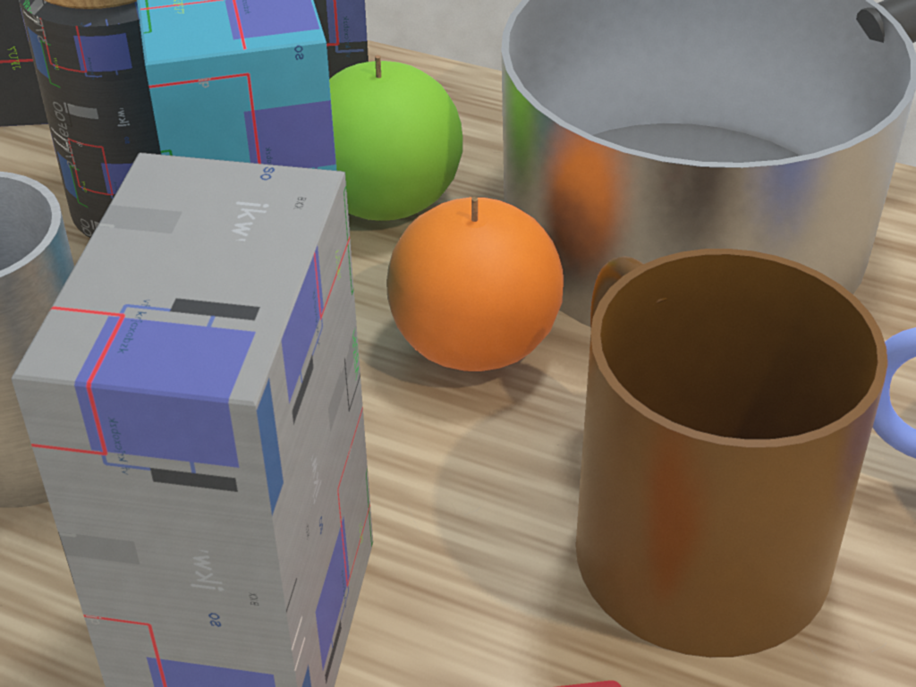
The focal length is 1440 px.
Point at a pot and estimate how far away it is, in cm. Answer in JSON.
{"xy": [705, 112], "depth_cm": 70.8}
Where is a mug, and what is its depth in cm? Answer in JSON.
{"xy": [708, 502], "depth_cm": 43.5}
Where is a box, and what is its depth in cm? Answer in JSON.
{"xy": [208, 427], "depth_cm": 35.1}
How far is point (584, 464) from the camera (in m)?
0.482
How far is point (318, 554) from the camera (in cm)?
43.1
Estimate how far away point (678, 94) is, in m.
0.703
